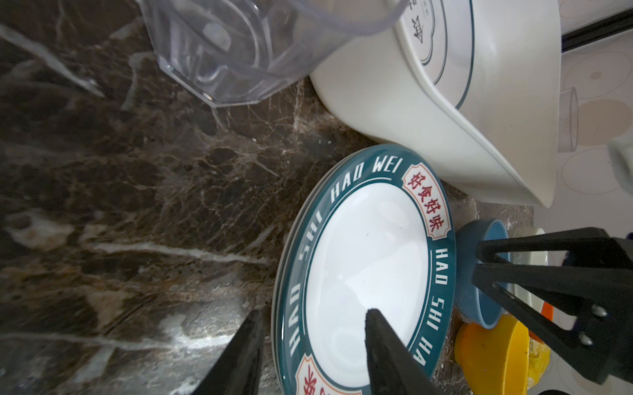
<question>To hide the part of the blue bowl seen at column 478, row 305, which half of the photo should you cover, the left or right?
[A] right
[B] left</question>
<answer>A</answer>
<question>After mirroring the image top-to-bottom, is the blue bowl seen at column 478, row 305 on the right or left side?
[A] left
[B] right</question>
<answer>B</answer>
